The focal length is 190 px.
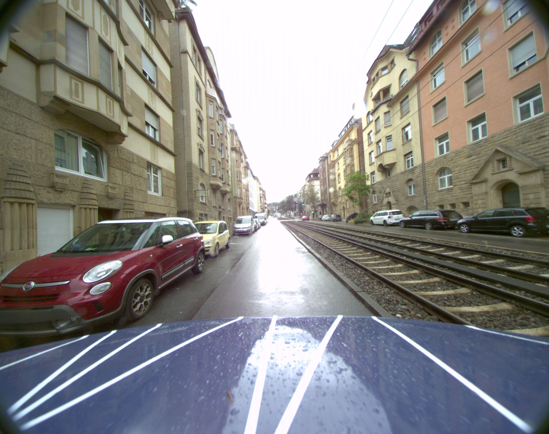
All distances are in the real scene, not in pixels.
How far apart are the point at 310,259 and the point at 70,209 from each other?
851 centimetres

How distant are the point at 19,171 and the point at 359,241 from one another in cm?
1309

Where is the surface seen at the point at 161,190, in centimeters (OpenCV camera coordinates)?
(-702, -178, 1182)

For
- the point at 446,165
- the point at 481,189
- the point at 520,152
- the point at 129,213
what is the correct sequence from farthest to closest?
the point at 446,165 > the point at 481,189 > the point at 520,152 > the point at 129,213

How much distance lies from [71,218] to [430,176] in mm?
26853

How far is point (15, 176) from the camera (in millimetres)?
5058

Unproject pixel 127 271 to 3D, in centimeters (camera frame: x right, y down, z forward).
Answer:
(-229, 82, 298)

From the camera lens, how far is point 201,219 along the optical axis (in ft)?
54.3

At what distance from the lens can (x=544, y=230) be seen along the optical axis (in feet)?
29.0

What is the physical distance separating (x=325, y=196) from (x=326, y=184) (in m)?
3.96

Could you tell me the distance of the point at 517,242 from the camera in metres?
8.90

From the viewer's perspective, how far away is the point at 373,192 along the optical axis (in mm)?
31659

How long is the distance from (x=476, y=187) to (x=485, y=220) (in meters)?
6.53

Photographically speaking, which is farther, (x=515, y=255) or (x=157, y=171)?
(x=157, y=171)

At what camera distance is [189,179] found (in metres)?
16.4

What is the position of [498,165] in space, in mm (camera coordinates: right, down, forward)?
(15952, -3816, 13818)

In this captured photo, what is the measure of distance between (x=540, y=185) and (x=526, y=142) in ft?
9.61

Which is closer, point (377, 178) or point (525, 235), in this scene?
point (525, 235)

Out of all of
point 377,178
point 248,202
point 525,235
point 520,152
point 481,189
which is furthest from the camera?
point 248,202

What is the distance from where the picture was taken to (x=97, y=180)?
25.3 ft

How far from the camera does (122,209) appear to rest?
8.60 metres

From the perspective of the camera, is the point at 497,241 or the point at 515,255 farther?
the point at 497,241

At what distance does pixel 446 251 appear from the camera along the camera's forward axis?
7654mm
